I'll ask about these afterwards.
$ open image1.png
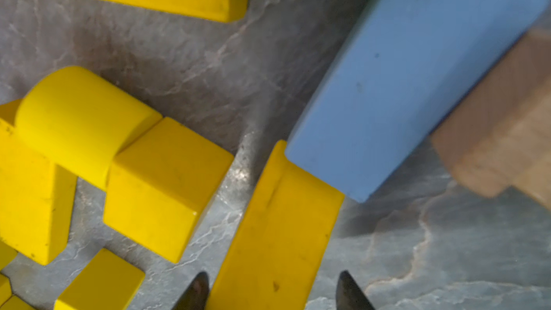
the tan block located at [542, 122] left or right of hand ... right
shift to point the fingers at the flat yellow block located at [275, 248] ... 0.1 centimeters right; 2.6 centimeters up
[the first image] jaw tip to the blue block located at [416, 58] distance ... 8.3 centimeters
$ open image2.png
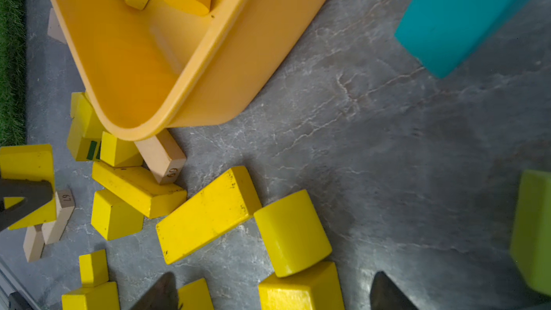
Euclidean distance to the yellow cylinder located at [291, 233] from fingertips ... 3.1 centimeters
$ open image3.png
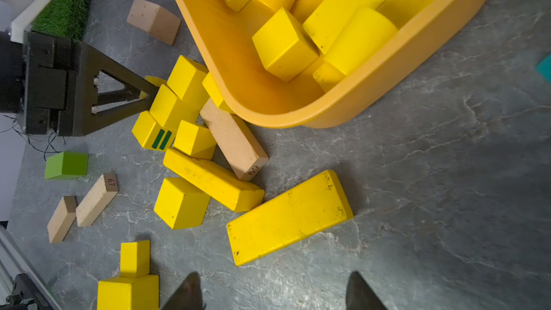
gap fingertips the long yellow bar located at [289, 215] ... 7.7 centimeters
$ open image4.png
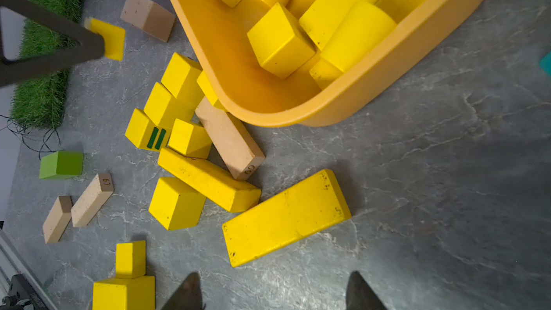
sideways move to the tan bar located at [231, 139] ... 3.2 centimeters left
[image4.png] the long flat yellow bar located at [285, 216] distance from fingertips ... 7.4 centimeters
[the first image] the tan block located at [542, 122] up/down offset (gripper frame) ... 6.9 centimeters up
